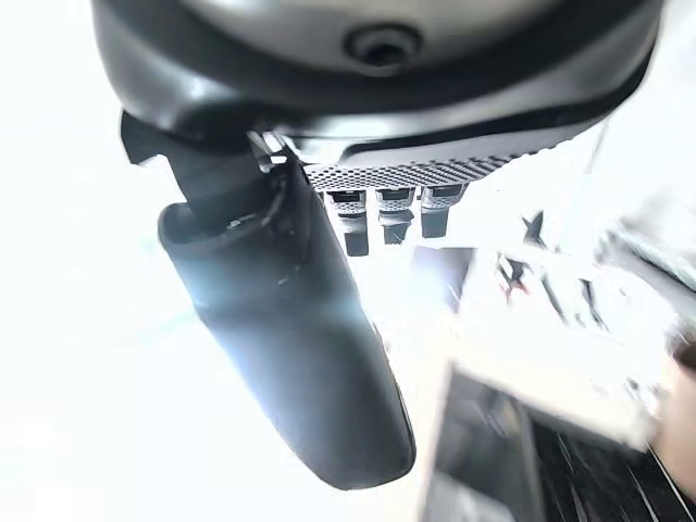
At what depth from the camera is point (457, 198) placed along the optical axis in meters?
0.13

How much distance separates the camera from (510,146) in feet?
0.20

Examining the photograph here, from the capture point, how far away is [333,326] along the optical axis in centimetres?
6.9

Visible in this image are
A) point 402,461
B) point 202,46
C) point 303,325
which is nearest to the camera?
point 202,46

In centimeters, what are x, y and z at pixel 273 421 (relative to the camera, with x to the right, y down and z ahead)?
(-1.8, 3.6, 7.8)

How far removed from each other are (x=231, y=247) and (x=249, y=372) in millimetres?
30

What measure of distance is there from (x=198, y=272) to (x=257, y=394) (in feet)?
0.11

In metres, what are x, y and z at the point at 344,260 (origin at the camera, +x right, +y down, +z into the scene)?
(-0.001, -0.003, 0.073)

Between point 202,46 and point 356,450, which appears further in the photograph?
point 356,450

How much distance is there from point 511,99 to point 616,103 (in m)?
0.02

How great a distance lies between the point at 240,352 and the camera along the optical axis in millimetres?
69

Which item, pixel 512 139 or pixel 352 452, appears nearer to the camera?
pixel 512 139

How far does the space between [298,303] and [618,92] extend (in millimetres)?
63

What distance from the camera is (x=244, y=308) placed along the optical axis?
6.2 cm

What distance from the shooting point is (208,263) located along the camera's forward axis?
2.23 inches

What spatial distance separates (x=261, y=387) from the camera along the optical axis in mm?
74

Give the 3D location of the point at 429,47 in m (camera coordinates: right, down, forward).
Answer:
(0.011, -0.030, 0.044)

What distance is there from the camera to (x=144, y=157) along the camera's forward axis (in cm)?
5.4

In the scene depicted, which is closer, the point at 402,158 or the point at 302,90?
the point at 302,90

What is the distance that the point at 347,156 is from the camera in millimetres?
65

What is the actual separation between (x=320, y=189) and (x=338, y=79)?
0.05 meters

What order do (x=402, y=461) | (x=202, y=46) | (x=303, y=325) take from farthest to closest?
(x=402, y=461), (x=303, y=325), (x=202, y=46)

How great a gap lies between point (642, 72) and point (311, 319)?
0.07 meters
